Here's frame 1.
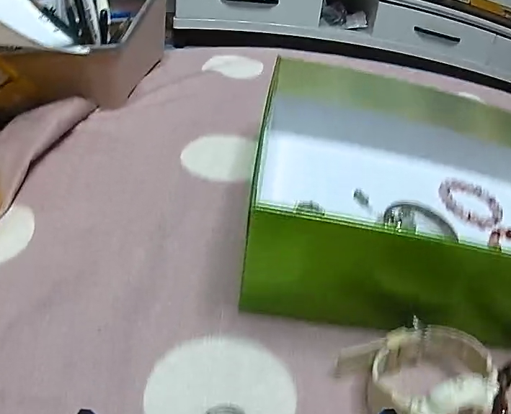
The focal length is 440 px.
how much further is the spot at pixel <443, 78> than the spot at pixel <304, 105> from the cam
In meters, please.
0.235 metres.
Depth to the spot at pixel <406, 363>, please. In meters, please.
0.217 metres.
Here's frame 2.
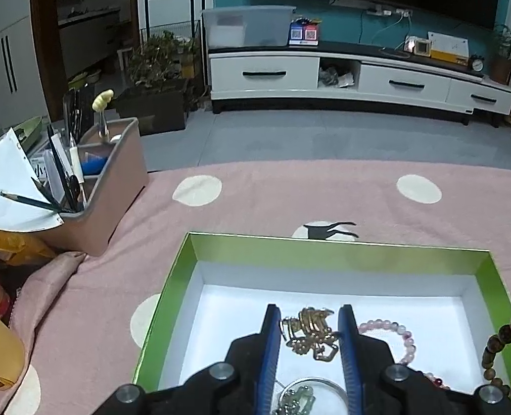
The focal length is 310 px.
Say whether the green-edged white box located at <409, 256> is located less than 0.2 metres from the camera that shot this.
No.
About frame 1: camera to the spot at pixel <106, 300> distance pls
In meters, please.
0.231 metres.
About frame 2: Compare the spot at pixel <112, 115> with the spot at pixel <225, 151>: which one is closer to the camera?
The spot at pixel <225, 151>.
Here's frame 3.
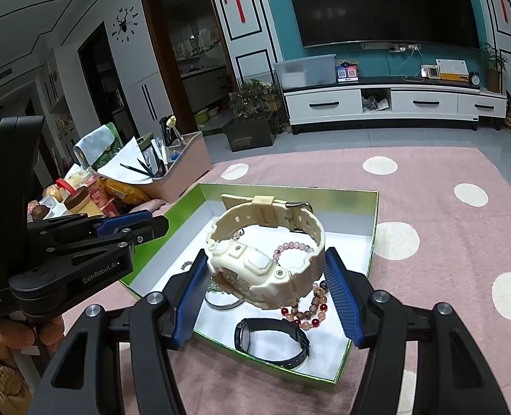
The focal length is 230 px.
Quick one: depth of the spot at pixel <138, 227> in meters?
0.169 metres.
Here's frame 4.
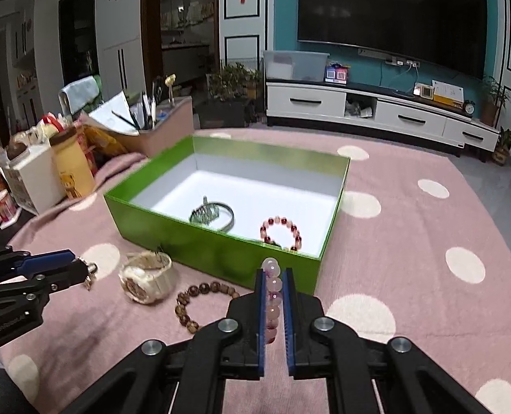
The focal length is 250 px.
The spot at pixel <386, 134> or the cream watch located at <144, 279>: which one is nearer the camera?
The cream watch located at <144, 279>.
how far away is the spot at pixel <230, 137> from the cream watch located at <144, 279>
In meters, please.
0.455 metres.
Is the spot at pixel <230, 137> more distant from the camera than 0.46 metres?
Yes.
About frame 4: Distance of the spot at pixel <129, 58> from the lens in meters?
2.189 metres.
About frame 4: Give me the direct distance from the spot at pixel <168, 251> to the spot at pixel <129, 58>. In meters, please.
2.900 metres.
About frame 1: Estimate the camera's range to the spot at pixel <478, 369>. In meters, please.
0.192 metres.
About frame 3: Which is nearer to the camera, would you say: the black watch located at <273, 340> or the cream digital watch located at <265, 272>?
The cream digital watch.
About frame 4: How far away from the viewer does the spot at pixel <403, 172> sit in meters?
0.448 metres.
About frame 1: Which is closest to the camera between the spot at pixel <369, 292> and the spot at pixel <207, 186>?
The spot at pixel <369, 292>.
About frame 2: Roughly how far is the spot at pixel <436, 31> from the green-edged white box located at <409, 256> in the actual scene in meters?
2.135 metres.
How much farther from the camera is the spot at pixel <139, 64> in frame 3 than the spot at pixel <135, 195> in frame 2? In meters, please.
1.735 metres.
